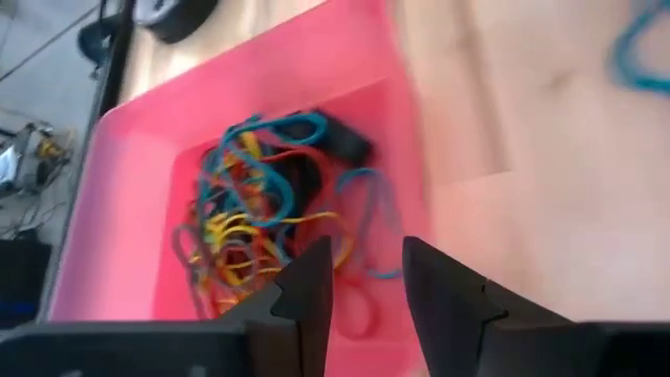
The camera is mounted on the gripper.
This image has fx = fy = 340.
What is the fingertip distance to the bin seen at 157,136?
26.4 cm from the fingertips.

